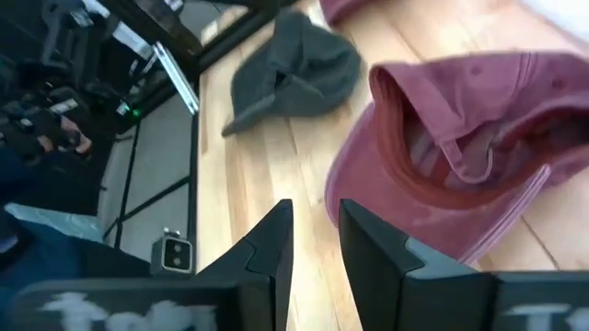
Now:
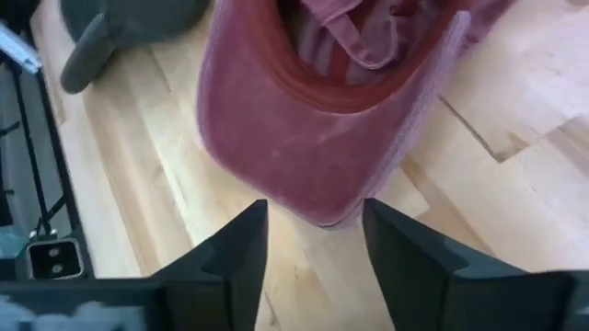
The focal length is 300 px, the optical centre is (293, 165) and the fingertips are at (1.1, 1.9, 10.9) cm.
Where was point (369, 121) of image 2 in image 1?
[459, 220]
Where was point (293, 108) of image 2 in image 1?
[398, 194]
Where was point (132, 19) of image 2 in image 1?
[291, 102]
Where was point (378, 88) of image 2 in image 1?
[471, 198]
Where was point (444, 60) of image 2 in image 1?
[529, 194]
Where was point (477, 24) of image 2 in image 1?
[559, 173]
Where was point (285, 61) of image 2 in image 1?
[400, 160]
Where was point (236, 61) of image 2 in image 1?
[365, 150]
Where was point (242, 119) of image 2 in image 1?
[356, 191]
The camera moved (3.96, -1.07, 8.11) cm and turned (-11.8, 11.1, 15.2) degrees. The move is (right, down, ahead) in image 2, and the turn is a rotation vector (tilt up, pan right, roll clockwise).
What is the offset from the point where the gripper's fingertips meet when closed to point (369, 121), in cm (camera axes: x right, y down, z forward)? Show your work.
In image 1: (459, 220)
Lens distortion: small, but the parallax is too slight for a reliable depth
Estimated depth: about 18.5 cm
Right of the camera = (x - centre x) * depth / focal length = (369 - 293) * 18.5 / 300 = 4.7 cm
Down from the camera = (y - centre y) * depth / focal length = (121 - 165) * 18.5 / 300 = -2.7 cm
Offset = (right, down, depth) - fingertips = (4.7, -2.7, 18.5) - (1.1, 1.9, 10.9) = (3.6, -4.6, 7.6) cm
Is that point where the fingertips would close? no
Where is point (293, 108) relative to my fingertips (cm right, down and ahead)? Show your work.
In image 1: (398, 194)
Lens distortion: small
With the camera's turn undone = (398, 194) rotated by (11.8, -11.1, -15.2) degrees = (333, 113)
Shift in x = 333 - 293 = 40 px
Pixels from centre = 333 - 293 = 40 px
Depth = (focal length * move right - pixels from centre * move ahead) / shift = (300 * 3.96 - 40 * 8.11) / 40 = (1188 - 324.4) / 40 = 863.6 / 40 = 21.6 cm
Right of the camera = (x - centre x) * depth / focal length = (293 - 293) * 21.6 / 300 = 0.0 cm
Down from the camera = (y - centre y) * depth / focal length = (108 - 165) * 21.6 / 300 = -4.1 cm
Offset = (right, down, depth) - fingertips = (0.0, -4.1, 21.6) - (1.1, 1.9, 10.9) = (-1.1, -6.0, 10.7) cm
Is that point where the fingertips would close? no
